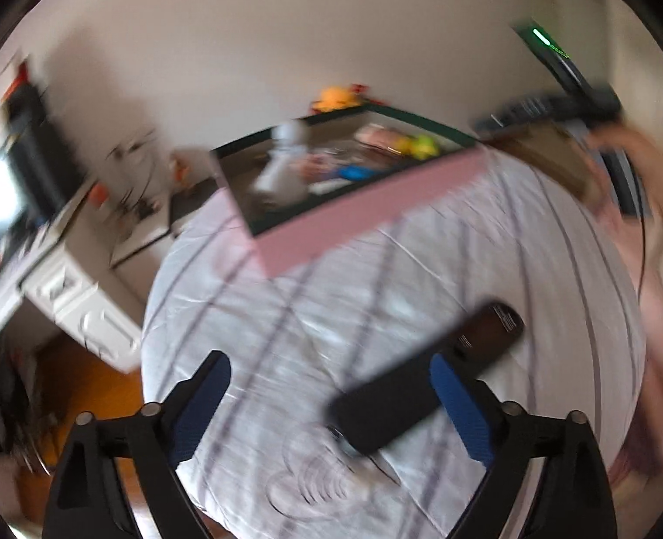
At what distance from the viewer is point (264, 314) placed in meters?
0.20

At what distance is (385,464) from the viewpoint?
0.400 ft

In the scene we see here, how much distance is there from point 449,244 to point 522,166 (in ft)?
0.84

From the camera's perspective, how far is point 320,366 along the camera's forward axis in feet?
0.56

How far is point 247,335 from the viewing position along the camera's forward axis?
0.632 feet

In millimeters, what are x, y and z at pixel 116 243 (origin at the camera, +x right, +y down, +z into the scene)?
(-886, -115, 848)

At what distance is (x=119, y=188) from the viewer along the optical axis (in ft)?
3.01

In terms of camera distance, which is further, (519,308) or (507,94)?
(507,94)

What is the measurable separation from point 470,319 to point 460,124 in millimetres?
2208

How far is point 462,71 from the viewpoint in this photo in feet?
4.68

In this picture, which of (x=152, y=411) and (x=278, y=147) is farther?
(x=278, y=147)

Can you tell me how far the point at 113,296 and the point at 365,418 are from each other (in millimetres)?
1011

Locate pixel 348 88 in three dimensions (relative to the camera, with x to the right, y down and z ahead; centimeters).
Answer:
(9.3, -98.1, 122.2)

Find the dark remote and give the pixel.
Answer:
[427, 379]

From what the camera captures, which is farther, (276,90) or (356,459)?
(276,90)

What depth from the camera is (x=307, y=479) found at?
4.74 inches

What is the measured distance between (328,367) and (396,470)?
0.08 metres

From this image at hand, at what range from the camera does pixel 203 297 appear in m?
0.22
